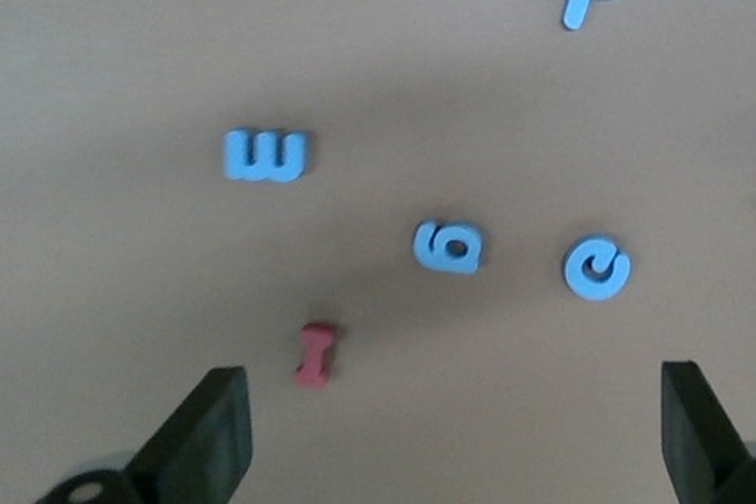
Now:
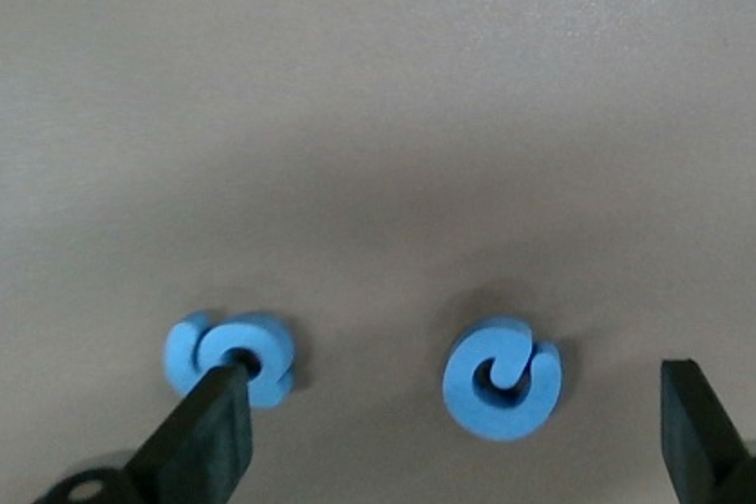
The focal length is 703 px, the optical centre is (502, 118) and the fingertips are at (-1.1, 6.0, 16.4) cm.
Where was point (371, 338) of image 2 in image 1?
[526, 240]
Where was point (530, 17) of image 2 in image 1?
[634, 73]
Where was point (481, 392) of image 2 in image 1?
[586, 273]
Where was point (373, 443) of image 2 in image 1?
[521, 297]
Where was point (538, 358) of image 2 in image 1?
[618, 257]
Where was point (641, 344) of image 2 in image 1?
[671, 255]
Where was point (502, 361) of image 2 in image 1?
[599, 258]
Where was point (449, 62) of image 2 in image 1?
[588, 94]
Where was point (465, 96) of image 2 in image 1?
[594, 113]
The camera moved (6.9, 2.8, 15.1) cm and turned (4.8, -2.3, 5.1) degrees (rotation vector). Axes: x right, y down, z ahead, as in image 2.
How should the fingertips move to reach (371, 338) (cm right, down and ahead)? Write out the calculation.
Same point in image 1: (526, 240)
Lens distortion: small
With the camera's turn undone = (526, 240) rotated by (-4.8, 2.3, -5.1) degrees = (569, 298)
Shift in x = 569 − 371 = 198 px
Pixels from centre = 569 − 502 = 67 px
Depth = (focal length × move right − pixels from centre × move ahead) ÷ shift = (703 × 6.9 − 67 × 15.1) ÷ 198 = (4850.7 − 1011.7) ÷ 198 = 3839 ÷ 198 = 19.4 cm
Right of the camera = (x − centre x) × depth ÷ focal length = (371 − 502) × 19.4 ÷ 703 = -3.6 cm
Down from the camera = (y − centre y) × depth ÷ focal length = (338 − 118) × 19.4 ÷ 703 = 6.1 cm
Offset = (right, down, depth) − fingertips = (-3.6, 6.1, 19.4) − (-1.1, 6.0, 16.4) = (-2.5, 0.1, 3.0) cm
Would the fingertips close on that exact spot? no
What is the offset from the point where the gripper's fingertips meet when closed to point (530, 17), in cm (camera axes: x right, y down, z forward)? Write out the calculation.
Same point in image 1: (634, 73)
Lens distortion: small
With the camera's turn undone = (634, 73) rotated by (-4.8, 2.3, -5.1) degrees = (661, 119)
Shift in x = 661 − 530 = 131 px
Pixels from centre = 661 − 502 = 159 px
Depth = (focal length × move right − pixels from centre × move ahead) ÷ shift = (703 × 6.9 − 159 × 15.1) ÷ 131 = (4850.7 − 2400.9) ÷ 131 = 2449.8 ÷ 131 = 18.7 cm
Right of the camera = (x − centre x) × depth ÷ focal length = (530 − 502) × 18.7 ÷ 703 = 0.7 cm
Down from the camera = (y − centre y) × depth ÷ focal length = (17 − 118) × 18.7 ÷ 703 = -2.7 cm
Offset = (right, down, depth) − fingertips = (0.7, -2.7, 18.7) − (-1.1, 6.0, 16.4) = (1.8, -8.7, 2.3) cm
Would the fingertips close on that exact spot? no
